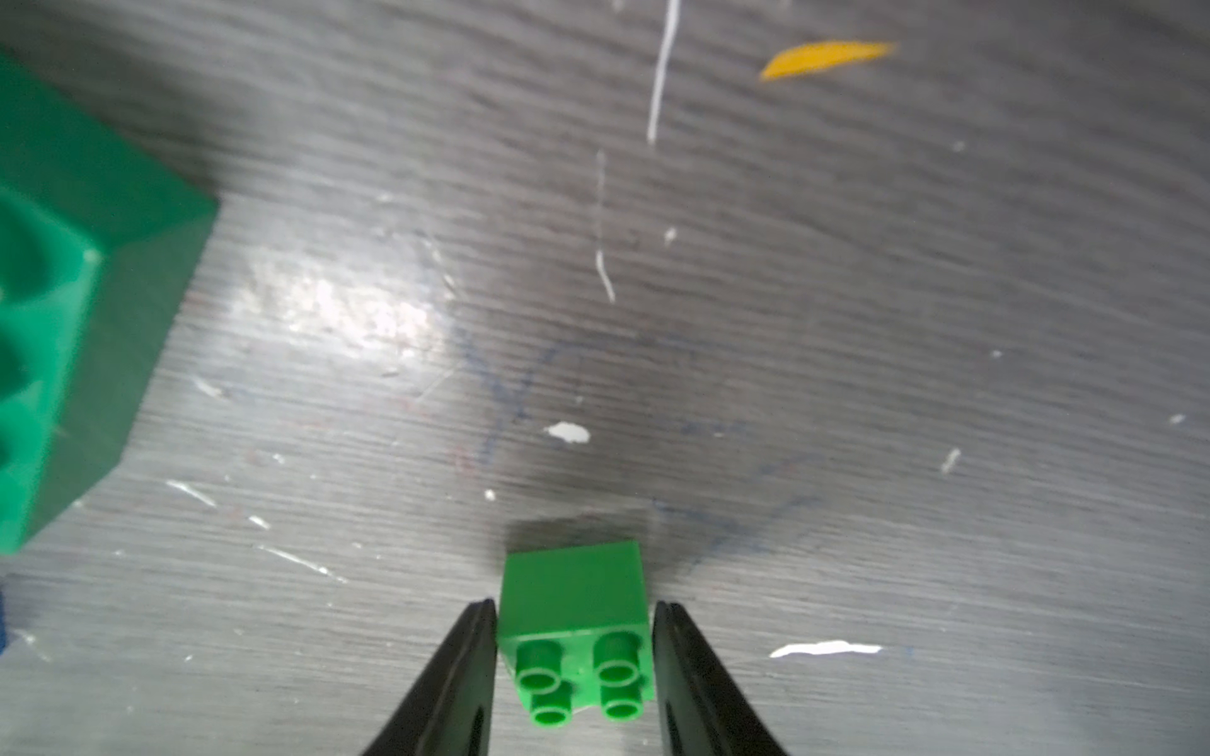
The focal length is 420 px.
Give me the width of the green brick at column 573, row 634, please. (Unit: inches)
Roughly 1.2 inches.
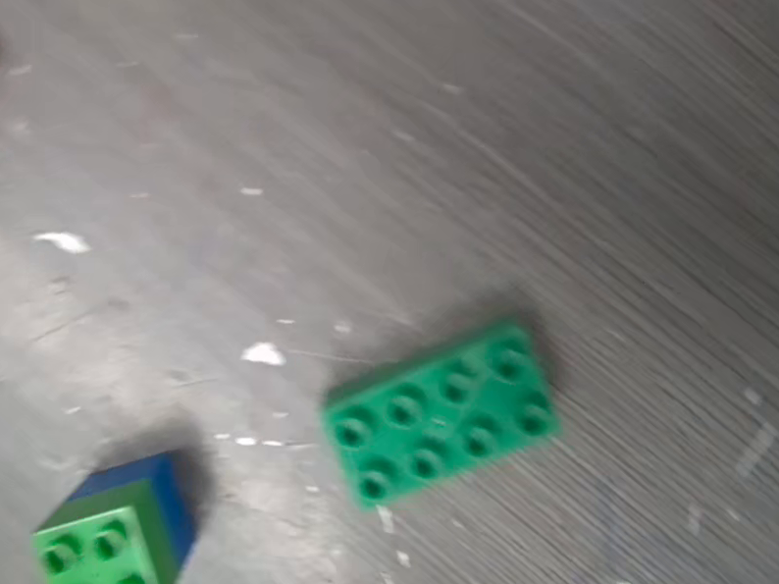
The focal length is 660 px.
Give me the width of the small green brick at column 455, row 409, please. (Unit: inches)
Roughly 1.3 inches.
